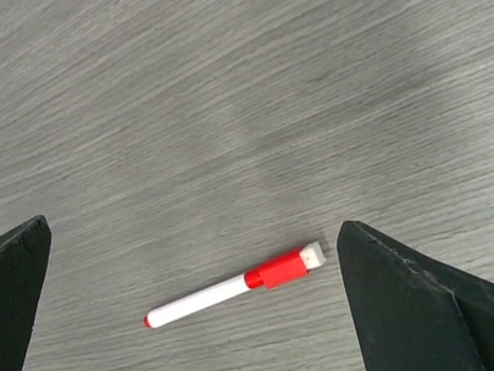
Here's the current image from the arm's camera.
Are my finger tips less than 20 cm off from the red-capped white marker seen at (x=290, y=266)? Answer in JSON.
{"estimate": true}
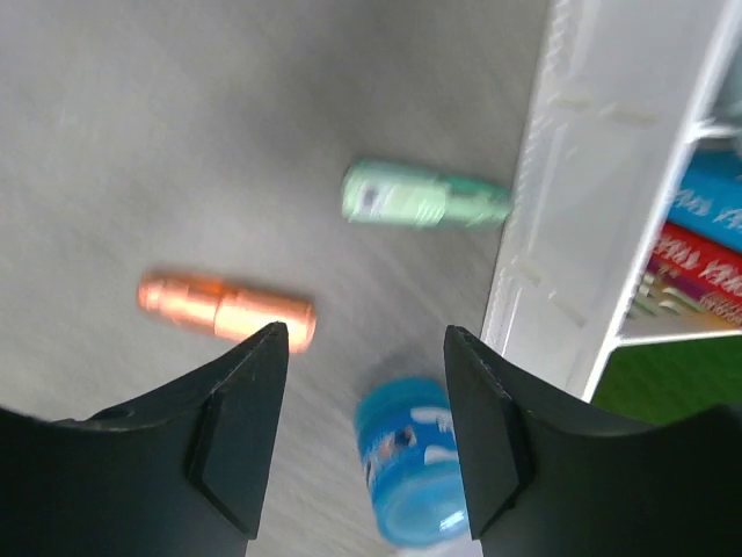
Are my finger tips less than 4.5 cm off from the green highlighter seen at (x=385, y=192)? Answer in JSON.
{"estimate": false}
